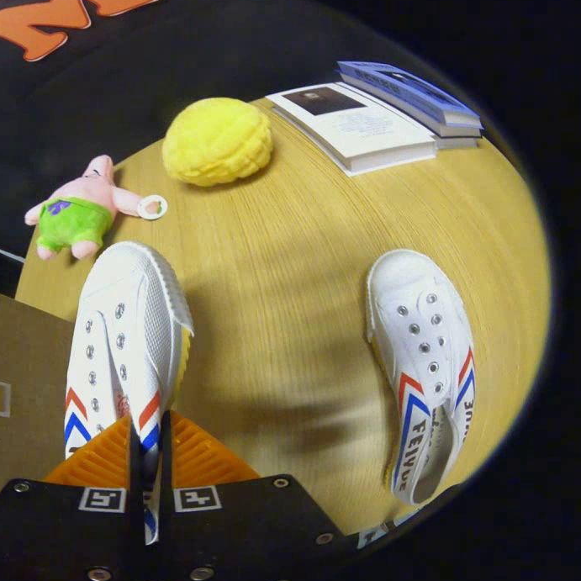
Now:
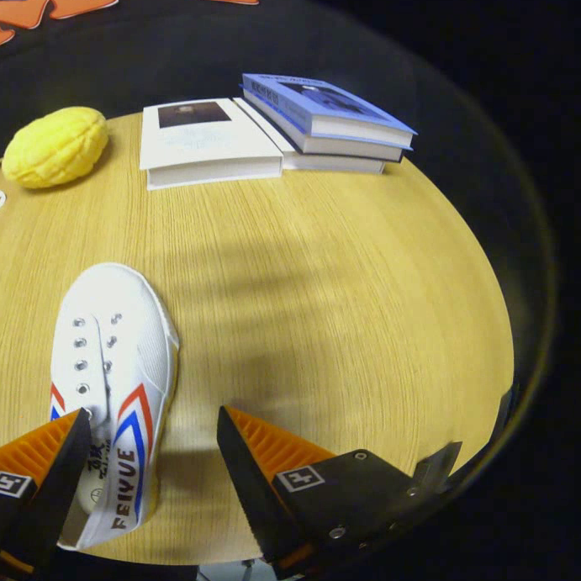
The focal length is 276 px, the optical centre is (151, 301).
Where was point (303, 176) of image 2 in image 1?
[446, 156]
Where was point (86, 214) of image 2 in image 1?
[304, 205]
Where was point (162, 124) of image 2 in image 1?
[311, 111]
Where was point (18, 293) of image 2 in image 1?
[269, 299]
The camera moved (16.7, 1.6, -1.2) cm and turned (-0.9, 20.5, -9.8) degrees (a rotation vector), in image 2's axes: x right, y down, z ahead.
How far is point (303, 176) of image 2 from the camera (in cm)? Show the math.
Same point in image 1: (446, 156)
Lens distortion: too large to triangulate
Depth ~ 26.2 cm
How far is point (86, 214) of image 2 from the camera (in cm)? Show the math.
Same point in image 1: (304, 205)
Lens distortion: too large to triangulate
Depth ~ 31.1 cm
